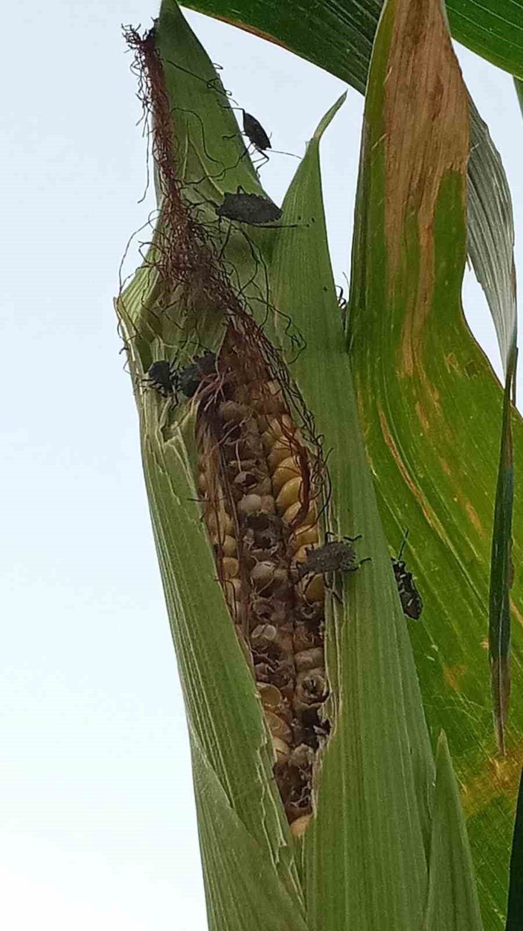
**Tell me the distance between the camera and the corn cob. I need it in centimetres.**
approx. 35.4 cm

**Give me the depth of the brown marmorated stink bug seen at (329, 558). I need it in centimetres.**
approx. 34.2 cm

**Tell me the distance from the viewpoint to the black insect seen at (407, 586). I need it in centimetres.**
approx. 38.9 cm

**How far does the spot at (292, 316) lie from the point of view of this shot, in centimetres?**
approx. 37.7 cm

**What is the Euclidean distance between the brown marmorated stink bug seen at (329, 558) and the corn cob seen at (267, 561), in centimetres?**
approx. 1.9 cm

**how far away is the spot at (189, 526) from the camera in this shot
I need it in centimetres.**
approx. 35.3 cm

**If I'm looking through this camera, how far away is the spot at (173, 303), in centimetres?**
approx. 38.6 cm

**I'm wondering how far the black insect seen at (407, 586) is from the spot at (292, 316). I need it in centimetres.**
approx. 7.7 cm

